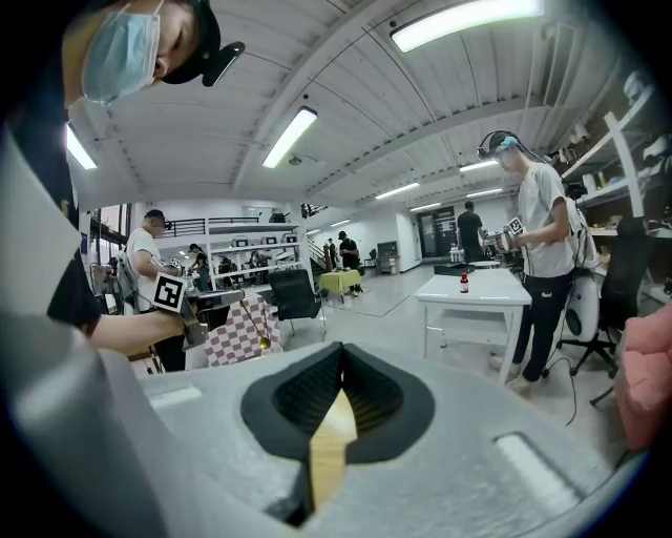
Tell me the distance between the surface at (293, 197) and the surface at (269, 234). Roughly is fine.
About 128 centimetres.
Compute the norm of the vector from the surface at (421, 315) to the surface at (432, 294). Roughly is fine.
About 15 centimetres.
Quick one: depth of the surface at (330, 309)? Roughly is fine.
About 318 centimetres.
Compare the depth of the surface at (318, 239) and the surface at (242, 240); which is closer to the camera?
The surface at (242, 240).
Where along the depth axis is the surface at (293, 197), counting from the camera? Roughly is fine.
About 395 centimetres.
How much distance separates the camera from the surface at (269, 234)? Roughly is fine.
About 346 centimetres.
